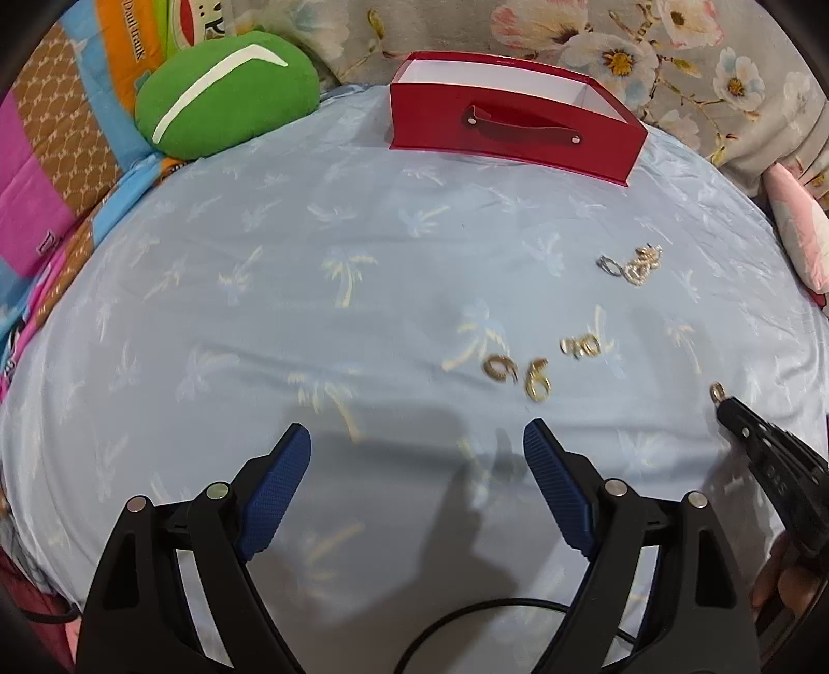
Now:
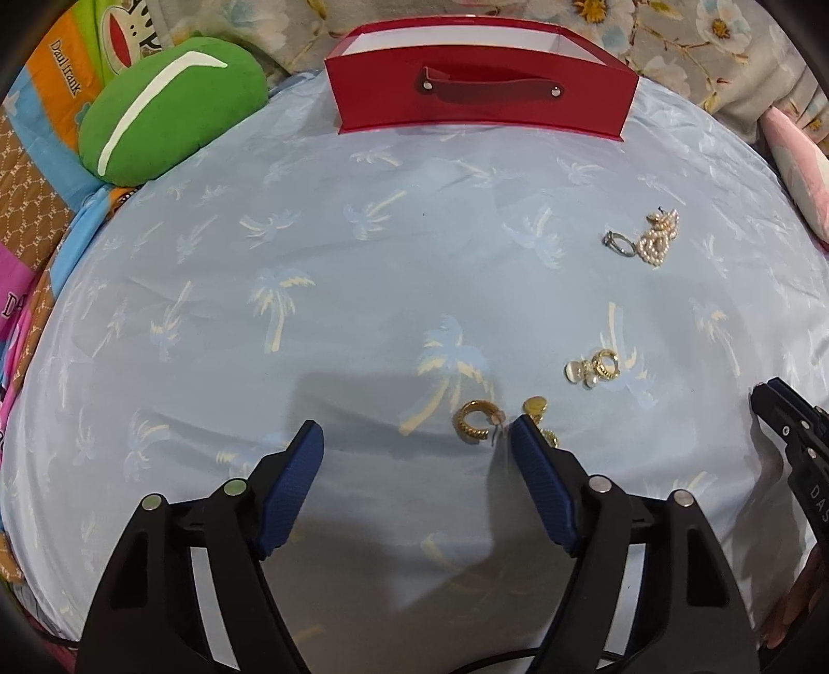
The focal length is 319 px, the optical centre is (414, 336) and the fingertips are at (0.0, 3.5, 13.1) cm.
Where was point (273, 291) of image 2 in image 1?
[343, 263]
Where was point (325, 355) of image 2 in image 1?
[385, 314]
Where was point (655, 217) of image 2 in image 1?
[642, 250]
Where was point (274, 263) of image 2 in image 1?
[340, 243]
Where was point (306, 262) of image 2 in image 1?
[370, 247]
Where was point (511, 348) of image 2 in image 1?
[522, 324]
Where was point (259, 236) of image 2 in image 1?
[326, 221]
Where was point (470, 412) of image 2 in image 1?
[493, 362]
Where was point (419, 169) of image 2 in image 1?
[460, 190]
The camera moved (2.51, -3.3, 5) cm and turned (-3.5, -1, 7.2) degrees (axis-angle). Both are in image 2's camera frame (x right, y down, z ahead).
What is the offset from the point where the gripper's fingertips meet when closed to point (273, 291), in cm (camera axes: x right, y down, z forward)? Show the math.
Same point in image 1: (343, 263)
Lens distortion: too large to triangulate
Depth by eye: about 16.8 cm
Right of the camera: about -8.0 cm
Down from the camera: about -2.6 cm
Offset = (right, down, depth) - fingertips = (-8.0, -2.6, 16.8) - (0.0, 3.5, 13.1) = (-8.0, -6.1, 3.7) cm
Between the fingers? no
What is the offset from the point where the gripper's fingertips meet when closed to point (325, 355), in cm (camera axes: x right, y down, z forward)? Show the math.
Same point in image 1: (385, 314)
Lens distortion: small
With the camera's turn undone = (385, 314) rotated by (3.5, 1, -7.2) degrees = (387, 298)
Shift in x = 387 - 325 = 62 px
Pixels from centre = 387 - 414 = -27 px
Depth = (focal length * move right - pixels from centre * move ahead) / shift = (319 * 2.51 - (-27) * 5) / 62 = (800.69 - (-135)) / 62 = 935.69 / 62 = 15.1 cm
Right of the camera: about -4.4 cm
Down from the camera: about 0.9 cm
Offset = (right, down, depth) - fingertips = (-4.4, 0.9, 15.1) - (0.0, 3.5, 13.1) = (-4.4, -2.6, 2.0) cm
Between the fingers? no
